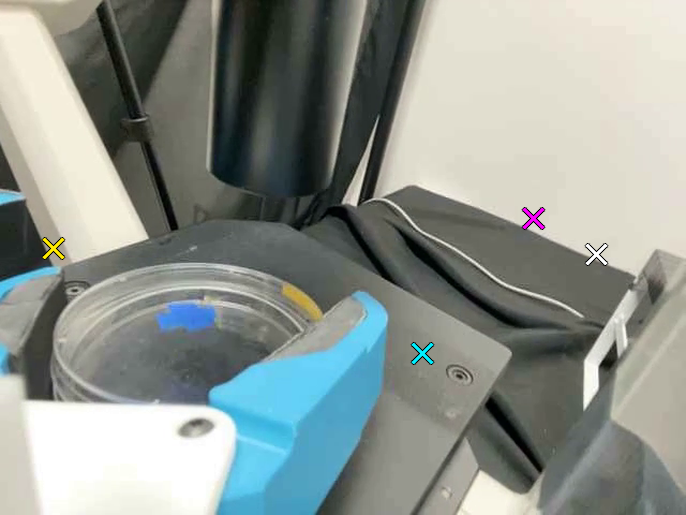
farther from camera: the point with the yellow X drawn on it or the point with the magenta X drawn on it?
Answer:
point with the magenta X drawn on it
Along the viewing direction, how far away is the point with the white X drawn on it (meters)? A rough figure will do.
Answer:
0.82
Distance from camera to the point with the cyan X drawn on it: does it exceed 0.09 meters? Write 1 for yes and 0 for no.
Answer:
1
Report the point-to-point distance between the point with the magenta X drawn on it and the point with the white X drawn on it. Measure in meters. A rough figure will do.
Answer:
0.12
